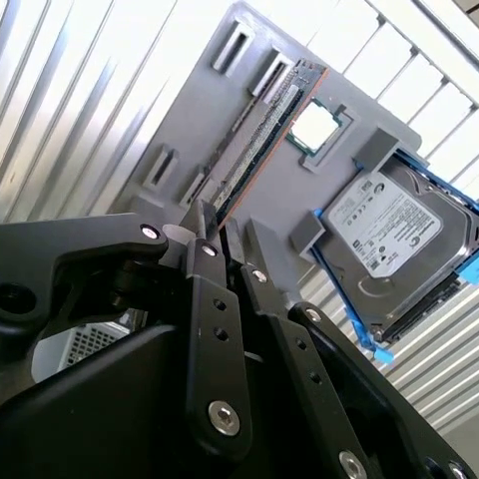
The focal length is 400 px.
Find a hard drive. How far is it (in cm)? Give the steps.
Location: (397, 239)
Edge pixels: (345, 294), (448, 191)
Apparent size = √((448 - 345)² + (294 - 191)²) = 146 px
True size ≈ 10.0 cm
Depth = focal length · true size / apparent size = 400 · 10.0 / 146 = 27.4 cm
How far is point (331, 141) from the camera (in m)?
0.333
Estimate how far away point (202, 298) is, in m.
0.090
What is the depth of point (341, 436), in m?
0.069
